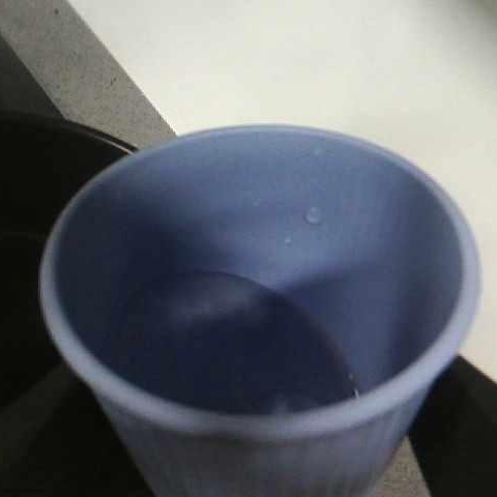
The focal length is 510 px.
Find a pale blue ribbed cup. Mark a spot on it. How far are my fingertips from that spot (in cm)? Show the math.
Where the fingertips would meet: at (266, 375), depth ≈ 11.7 cm
Pale blue ribbed cup: at (261, 301), depth ≈ 14.5 cm
Forward = object depth - fingertip depth = 14.5 - 11.7 = 2.8 cm
Right of the fingertips ≈ -0.1 cm
Down from the fingertips ≈ -1.3 cm
Distance = sqrt(forward^2 + right^2 + down^2) = sqrt(2.8^2 + (-0.1)^2 + (-1.3)^2) = 3.1 cm
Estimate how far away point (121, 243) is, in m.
0.112
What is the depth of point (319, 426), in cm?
6.5
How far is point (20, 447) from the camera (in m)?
0.073
